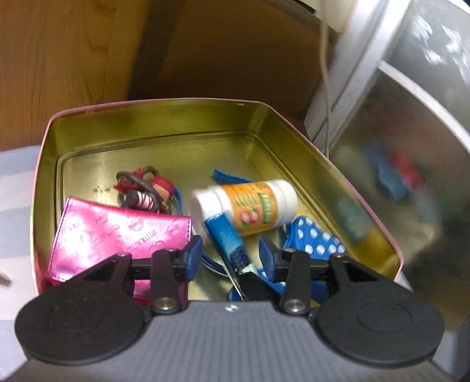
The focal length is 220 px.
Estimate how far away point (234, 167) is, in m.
0.300
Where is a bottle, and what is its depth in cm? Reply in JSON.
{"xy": [255, 207], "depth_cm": 19.2}
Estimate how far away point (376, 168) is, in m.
0.409
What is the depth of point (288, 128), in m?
0.294
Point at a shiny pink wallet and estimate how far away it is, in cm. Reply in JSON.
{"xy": [93, 231], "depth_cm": 12.8}
